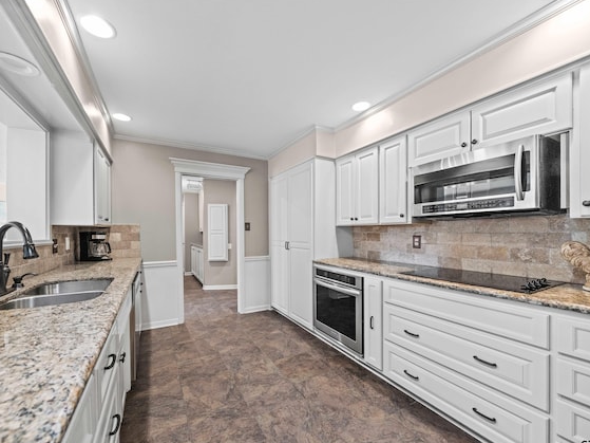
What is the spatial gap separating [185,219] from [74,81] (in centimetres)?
555

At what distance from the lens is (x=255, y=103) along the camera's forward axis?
260 cm

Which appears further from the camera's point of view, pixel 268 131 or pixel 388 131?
pixel 268 131

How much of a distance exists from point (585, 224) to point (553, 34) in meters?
1.11

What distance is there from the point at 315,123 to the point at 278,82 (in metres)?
0.94

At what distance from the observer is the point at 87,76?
6.37 ft

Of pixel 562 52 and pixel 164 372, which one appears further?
pixel 164 372

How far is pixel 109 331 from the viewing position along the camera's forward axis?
3.17ft

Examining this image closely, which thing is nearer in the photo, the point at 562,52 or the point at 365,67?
the point at 562,52

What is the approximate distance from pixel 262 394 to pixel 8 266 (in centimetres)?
191

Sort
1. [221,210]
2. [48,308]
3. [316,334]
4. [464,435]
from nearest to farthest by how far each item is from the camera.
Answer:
[48,308] < [464,435] < [316,334] < [221,210]

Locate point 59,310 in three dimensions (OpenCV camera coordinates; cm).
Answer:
(-104, 39, 113)

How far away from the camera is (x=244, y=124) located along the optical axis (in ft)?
10.1

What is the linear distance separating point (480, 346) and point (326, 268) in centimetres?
152

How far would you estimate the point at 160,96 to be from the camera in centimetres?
240

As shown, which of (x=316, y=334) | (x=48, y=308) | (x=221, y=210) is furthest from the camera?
(x=221, y=210)

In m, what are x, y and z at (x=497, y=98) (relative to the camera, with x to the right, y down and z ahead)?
(1.33, -0.81, 1.88)

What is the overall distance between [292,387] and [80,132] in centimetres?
271

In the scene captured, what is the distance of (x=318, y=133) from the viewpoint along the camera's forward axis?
3.21 m

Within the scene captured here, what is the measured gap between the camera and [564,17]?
62.1 inches

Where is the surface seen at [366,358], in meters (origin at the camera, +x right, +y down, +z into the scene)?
(0.62, 1.21, 2.45)

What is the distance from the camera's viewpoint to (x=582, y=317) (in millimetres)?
1338

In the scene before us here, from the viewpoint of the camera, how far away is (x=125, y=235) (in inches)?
129
